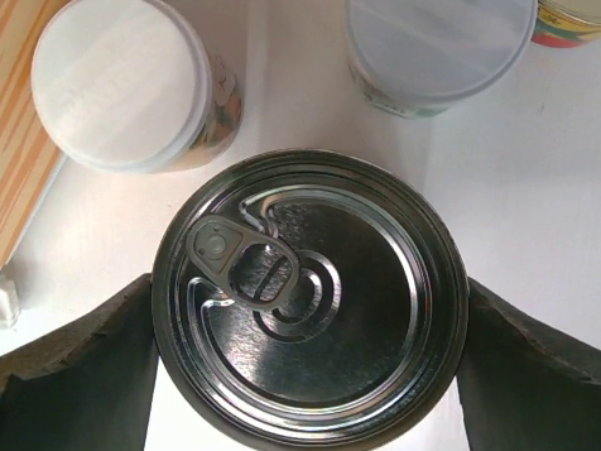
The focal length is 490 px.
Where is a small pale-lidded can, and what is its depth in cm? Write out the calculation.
Location: (131, 96)
Edges: (65, 153), (193, 30)
Size in the image = √((193 − 65)² + (153 − 30)²) = 178 px
True size ≈ 6.6 cm
Depth = focal length × true size ÷ size in the image = 490 × 6.6 ÷ 178 = 18.2 cm
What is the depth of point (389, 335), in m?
0.128
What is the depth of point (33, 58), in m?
0.176
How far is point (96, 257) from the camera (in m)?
0.258
